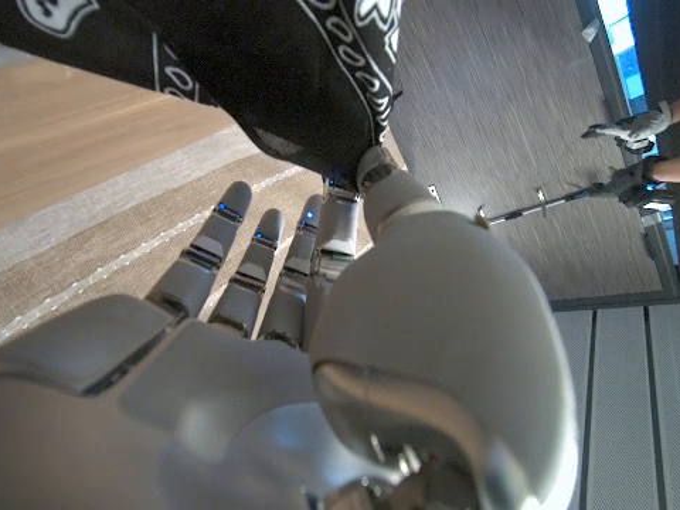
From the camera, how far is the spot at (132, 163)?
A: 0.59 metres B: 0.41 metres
B
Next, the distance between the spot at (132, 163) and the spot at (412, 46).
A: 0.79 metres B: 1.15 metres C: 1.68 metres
C
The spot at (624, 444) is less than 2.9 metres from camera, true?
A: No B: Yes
B
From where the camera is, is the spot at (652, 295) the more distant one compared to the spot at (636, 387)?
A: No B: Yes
B
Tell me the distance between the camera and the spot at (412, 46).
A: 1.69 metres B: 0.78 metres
A
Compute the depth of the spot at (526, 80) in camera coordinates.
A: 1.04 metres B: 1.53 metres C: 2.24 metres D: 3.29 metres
B
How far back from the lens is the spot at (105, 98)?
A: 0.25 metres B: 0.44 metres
A
